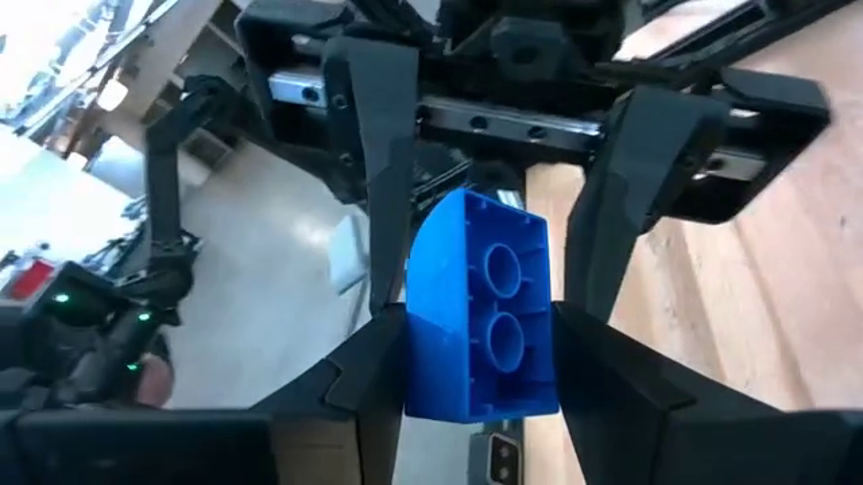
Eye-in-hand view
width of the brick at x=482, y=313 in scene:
3 cm
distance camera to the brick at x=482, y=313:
10 cm
